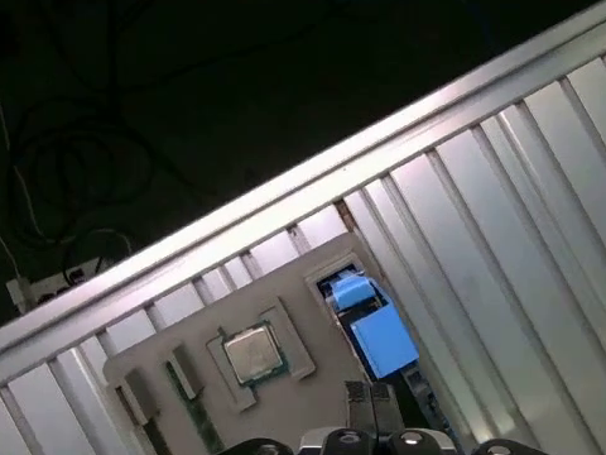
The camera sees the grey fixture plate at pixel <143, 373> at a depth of 14.3 in.
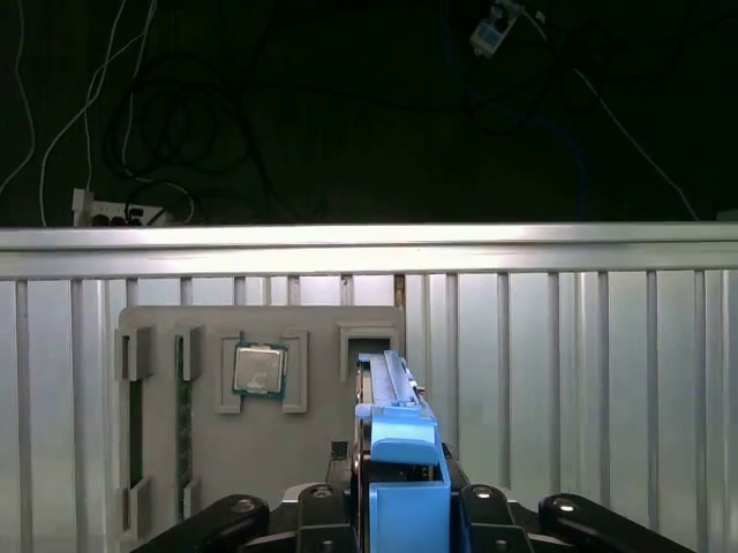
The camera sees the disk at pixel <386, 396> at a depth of 6.2 in.
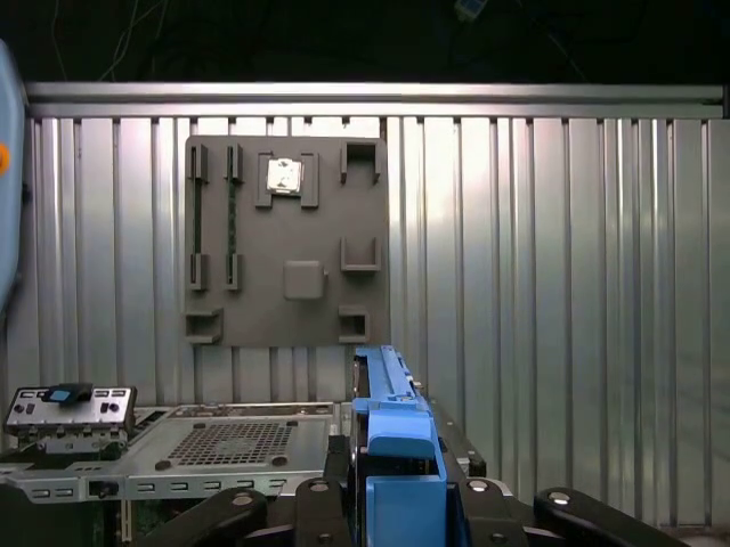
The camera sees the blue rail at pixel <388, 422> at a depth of 5.0 in.
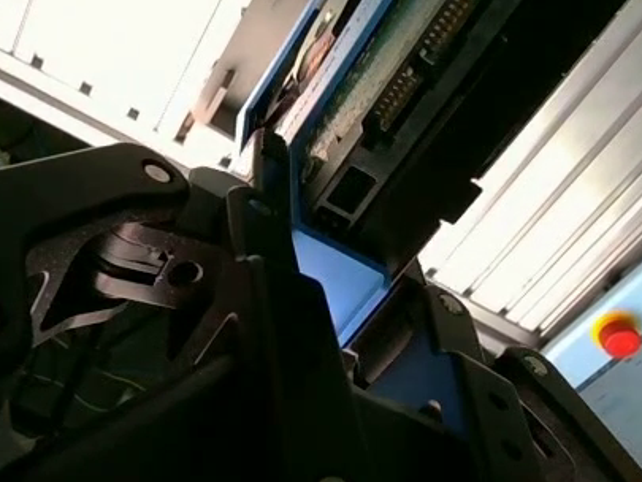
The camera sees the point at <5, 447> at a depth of 2.7 in.
